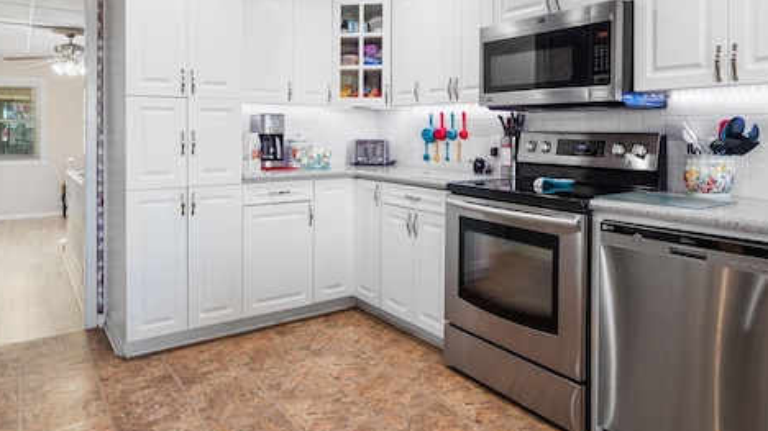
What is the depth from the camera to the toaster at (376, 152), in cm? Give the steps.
Opposite edges: (352, 161), (395, 162)
True span across the line of sight ≈ 33.1 cm
Span in pixels = √((395 − 352)² + (162 − 161)²) = 43 px
Focal length ≈ 560 px
Depth = focal length × true span ÷ span in pixels = 560 × 33.1 ÷ 43 = 431.1 cm
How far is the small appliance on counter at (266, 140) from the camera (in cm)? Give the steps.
Opposite edges: (266, 112), (271, 167)
True span across the line of sight ≈ 38.8 cm
Span in pixels = √((271 − 266)² + (167 − 112)²) = 55 px
Depth = focal length × true span ÷ span in pixels = 560 × 38.8 ÷ 55 = 395.1 cm
